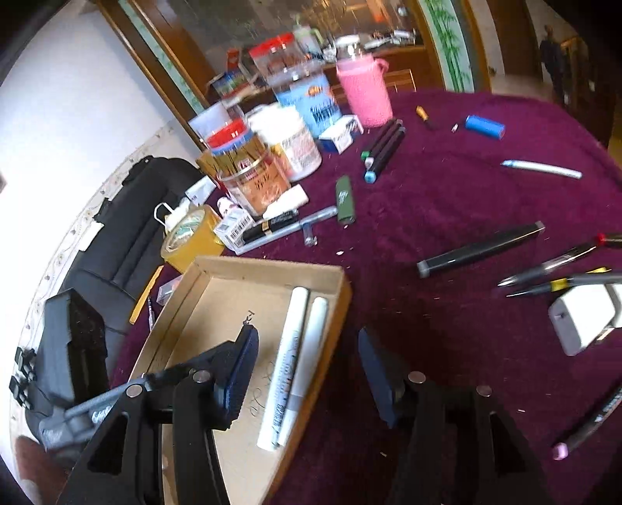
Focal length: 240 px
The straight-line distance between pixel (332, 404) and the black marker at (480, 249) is 179mm.
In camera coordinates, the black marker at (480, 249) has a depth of 168mm.
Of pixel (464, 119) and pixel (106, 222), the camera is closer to pixel (464, 119).
